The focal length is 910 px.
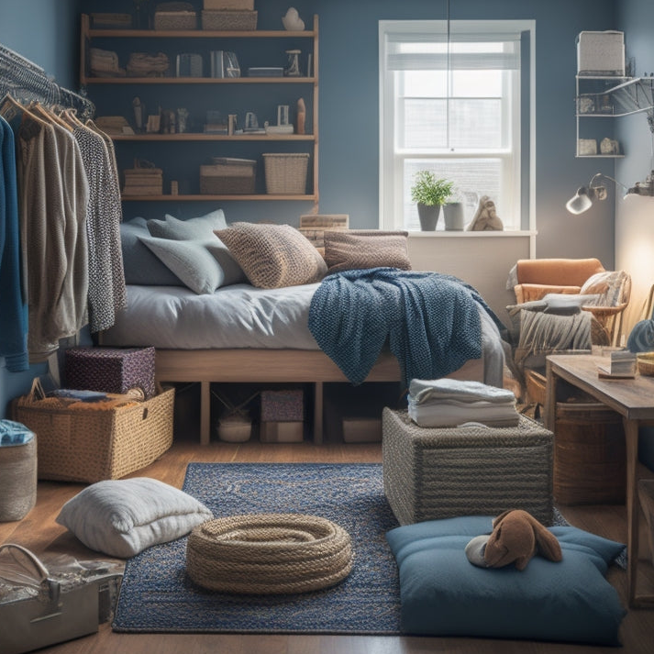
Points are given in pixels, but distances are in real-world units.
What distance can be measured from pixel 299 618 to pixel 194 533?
438 millimetres

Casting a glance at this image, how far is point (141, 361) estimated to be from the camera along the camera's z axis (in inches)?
159

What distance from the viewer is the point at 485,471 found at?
2763 mm

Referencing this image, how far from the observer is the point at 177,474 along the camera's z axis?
373cm

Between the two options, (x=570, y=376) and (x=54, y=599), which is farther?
(x=570, y=376)

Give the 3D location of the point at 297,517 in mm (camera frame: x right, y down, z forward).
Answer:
(-88, 570, 2728)

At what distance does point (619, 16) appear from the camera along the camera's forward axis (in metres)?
6.25

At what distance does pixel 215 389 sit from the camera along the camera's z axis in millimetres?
4576

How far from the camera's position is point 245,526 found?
2.68 metres

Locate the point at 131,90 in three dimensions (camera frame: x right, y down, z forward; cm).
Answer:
(-135, -163, 632)

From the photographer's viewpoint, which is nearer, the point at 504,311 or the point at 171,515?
the point at 171,515

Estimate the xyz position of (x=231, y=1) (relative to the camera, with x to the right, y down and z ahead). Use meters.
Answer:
(-0.63, -2.17, 6.08)

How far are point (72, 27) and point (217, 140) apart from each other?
118 cm

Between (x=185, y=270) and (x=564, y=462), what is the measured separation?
6.82 ft

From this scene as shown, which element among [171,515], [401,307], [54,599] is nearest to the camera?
[54,599]

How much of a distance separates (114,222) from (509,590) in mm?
2481

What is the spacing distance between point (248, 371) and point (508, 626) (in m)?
2.31

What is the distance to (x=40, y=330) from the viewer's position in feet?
11.0

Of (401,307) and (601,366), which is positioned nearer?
(601,366)

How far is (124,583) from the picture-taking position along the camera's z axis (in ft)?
8.23

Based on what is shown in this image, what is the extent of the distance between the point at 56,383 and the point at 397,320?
1580 millimetres

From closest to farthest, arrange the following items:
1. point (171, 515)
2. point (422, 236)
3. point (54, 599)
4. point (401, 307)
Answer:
point (54, 599)
point (171, 515)
point (401, 307)
point (422, 236)

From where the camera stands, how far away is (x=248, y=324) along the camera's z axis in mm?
4209
